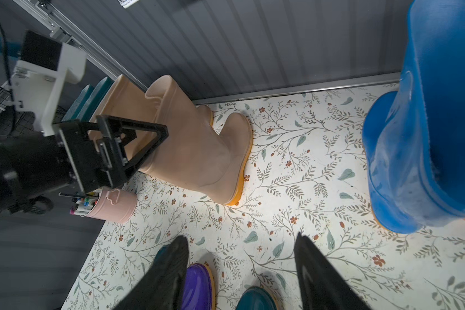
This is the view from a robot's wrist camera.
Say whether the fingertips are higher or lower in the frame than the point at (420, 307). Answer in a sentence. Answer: The fingertips are higher in the frame.
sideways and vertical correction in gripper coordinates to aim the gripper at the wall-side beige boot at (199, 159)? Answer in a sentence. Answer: To center the wall-side beige boot at (199, 159) on the tool axis, the gripper moves 8.5 cm left and 9.8 cm down.
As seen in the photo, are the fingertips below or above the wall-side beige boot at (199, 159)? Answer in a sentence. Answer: In the photo, the fingertips are below the wall-side beige boot at (199, 159).
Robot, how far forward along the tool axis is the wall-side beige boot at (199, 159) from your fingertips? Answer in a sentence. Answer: The fingertips would draw level with the wall-side beige boot at (199, 159) after a forward move of 23.2 cm.
